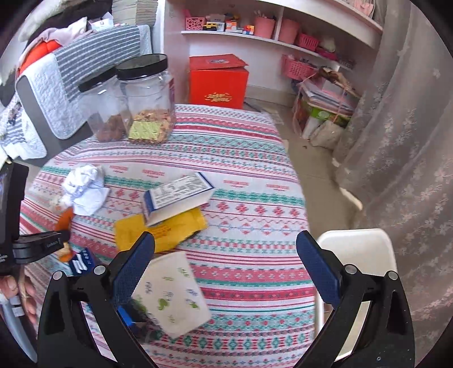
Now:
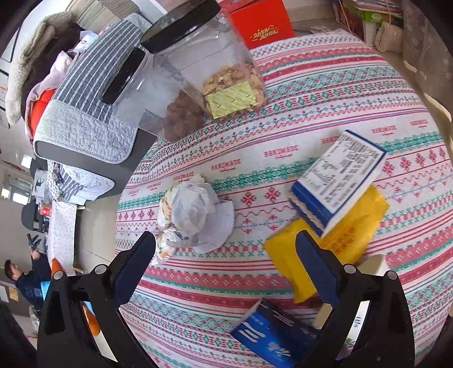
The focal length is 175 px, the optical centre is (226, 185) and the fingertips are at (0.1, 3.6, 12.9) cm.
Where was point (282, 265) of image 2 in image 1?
[119, 241]
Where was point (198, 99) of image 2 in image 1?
[125, 121]
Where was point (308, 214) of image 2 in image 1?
[144, 209]
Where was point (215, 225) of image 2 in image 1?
[91, 199]
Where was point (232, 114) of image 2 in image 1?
[140, 140]
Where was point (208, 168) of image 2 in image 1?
[108, 166]
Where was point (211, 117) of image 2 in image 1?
[128, 136]
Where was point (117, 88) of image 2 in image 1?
[89, 85]
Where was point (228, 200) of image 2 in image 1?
[107, 188]
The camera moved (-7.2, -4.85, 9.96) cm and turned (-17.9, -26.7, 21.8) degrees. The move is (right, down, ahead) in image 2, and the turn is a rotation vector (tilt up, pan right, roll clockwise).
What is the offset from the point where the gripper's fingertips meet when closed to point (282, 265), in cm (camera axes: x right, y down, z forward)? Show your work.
In image 1: (119, 241)
Lens distortion: too large to triangulate
Estimated depth ≈ 15.4 cm
Right of the camera ≈ 5.6 cm
Down from the camera ≈ 8.0 cm
From the fingertips = (right, down, depth) − fingertips = (5.6, 8.0, 15.4) − (0.1, 3.6, 12.9) = (5.5, 4.4, 2.5) cm
Between the fingers? no
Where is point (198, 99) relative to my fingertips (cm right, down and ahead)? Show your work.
In image 1: (125, 121)
Lens distortion: too large to triangulate
Estimated depth ≈ 20.6 cm
Right of the camera ≈ -3.7 cm
Down from the camera ≈ -11.1 cm
From the fingertips = (right, down, depth) − fingertips = (-3.7, -11.1, 20.6) − (0.1, 3.6, 12.9) = (-3.8, -14.7, 7.7) cm
Between the fingers? no
